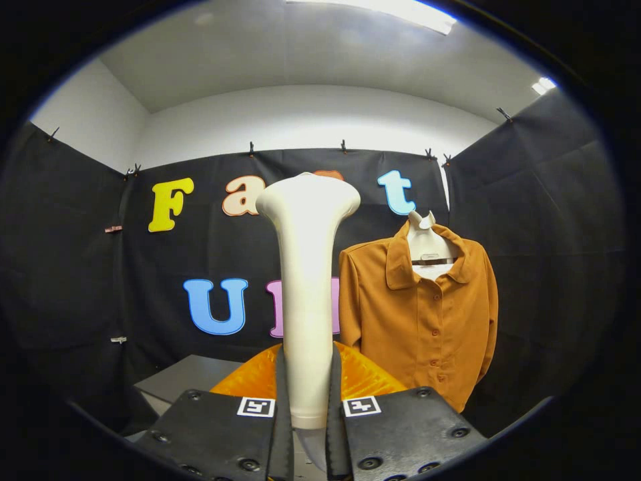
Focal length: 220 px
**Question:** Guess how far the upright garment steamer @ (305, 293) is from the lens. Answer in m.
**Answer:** 0.121

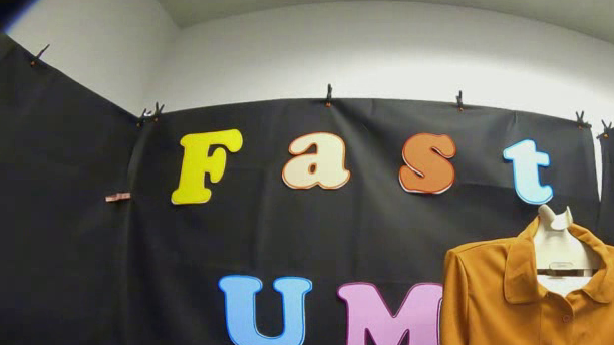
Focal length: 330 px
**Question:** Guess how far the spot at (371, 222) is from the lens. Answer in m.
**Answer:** 1.034

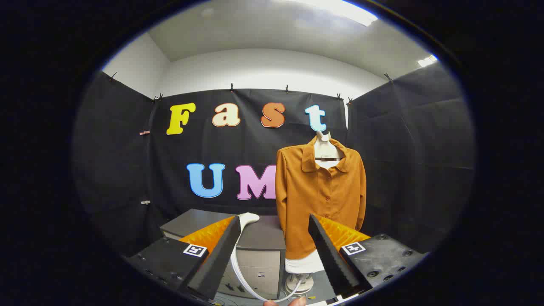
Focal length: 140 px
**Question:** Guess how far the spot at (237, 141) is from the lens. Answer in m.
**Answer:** 1.044

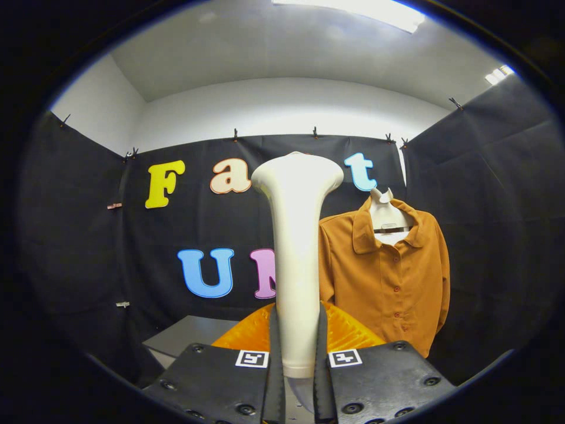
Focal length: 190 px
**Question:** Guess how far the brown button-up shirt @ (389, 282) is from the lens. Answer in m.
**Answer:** 0.418

